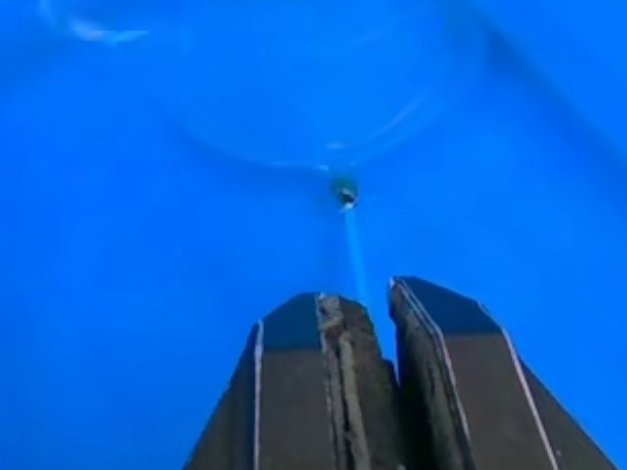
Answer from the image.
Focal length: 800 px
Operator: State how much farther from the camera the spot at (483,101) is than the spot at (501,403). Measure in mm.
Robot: 99
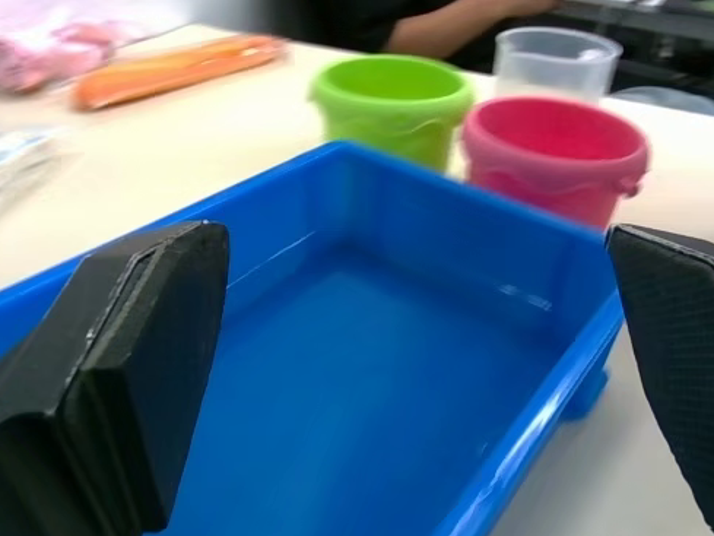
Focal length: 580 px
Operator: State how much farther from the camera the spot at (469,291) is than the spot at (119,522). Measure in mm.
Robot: 245
